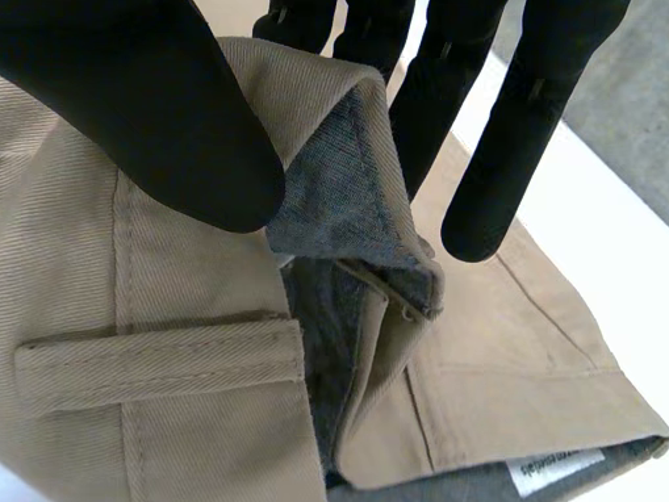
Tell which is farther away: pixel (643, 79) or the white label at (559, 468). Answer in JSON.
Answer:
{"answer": "pixel (643, 79)"}
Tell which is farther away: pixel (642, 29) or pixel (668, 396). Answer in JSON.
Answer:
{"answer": "pixel (642, 29)"}
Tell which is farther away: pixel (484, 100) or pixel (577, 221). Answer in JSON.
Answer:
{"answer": "pixel (484, 100)"}
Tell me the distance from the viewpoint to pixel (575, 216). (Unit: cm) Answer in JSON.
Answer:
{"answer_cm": 48.4}
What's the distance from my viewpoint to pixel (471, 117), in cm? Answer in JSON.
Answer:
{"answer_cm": 51.0}
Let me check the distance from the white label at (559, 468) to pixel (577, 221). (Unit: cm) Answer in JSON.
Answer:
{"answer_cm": 28.8}
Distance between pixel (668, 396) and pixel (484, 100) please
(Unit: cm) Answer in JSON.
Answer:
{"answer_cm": 33.9}
